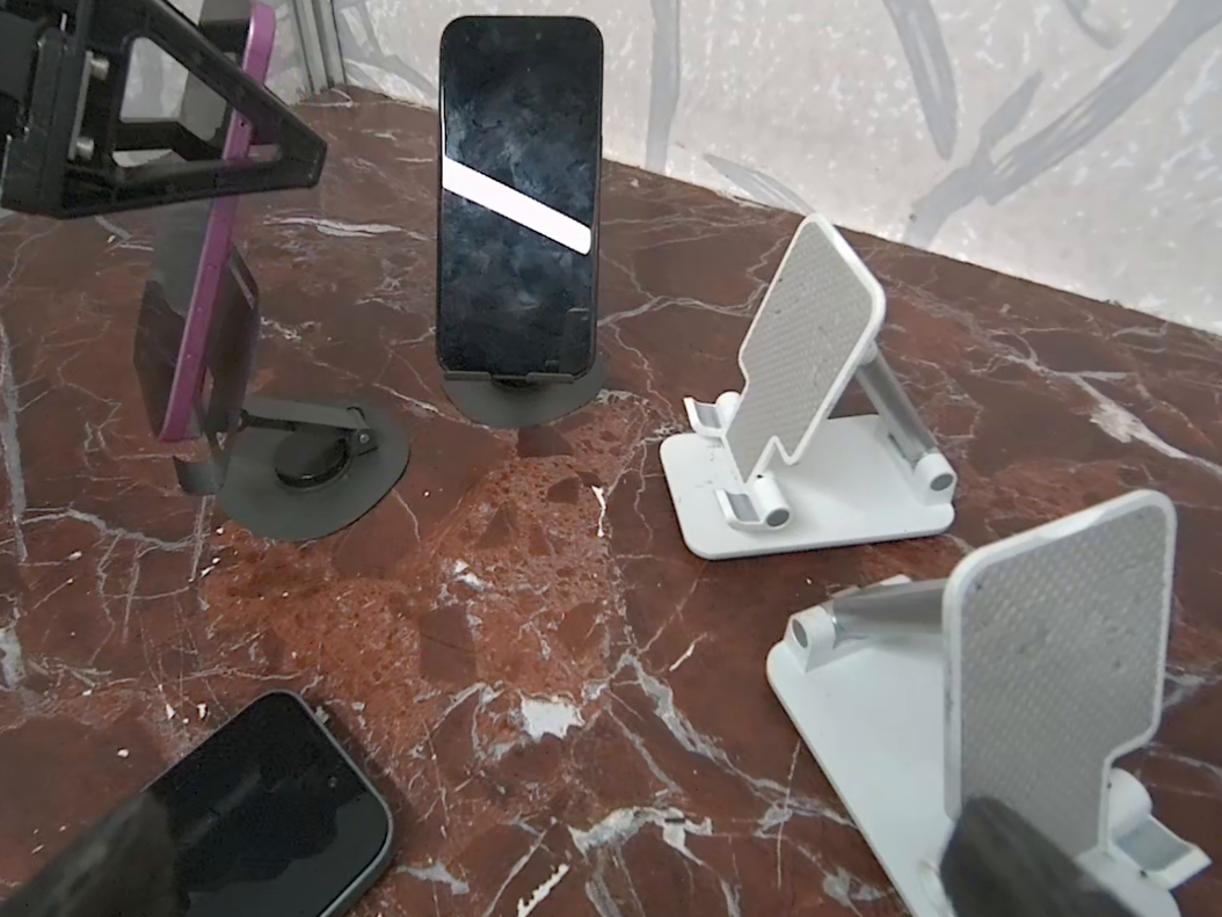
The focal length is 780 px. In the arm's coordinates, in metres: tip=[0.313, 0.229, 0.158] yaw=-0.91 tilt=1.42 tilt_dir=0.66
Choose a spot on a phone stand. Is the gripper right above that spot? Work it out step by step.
Phone stand: pixel (308, 466)
Where the gripper would land: below the picture
Offset right in the picture ≈ -0.119 m
Offset up in the picture ≈ 0.220 m
Picture right, in the arm's axes = (cos(yaw), sin(yaw)) = (cos(-0.91), sin(-0.91)) = (0.614, -0.790)
Picture up, in the arm's axes = (-sin(yaw), cos(yaw)) = (0.790, 0.614)
Move = offset right × picture right + offset up × picture up = -0.119 × (0.614, -0.790) + 0.220 × (0.790, 0.614) = (0.101, 0.229) m
Target = tip + move = (0.313, 0.229) + (0.101, 0.229) = (0.414, 0.458) m
Length of the move = √(0.101² + 0.229²) = 0.250 m
Lined up (within 0.02 m)? 0.250 ≥ 0.02, so no
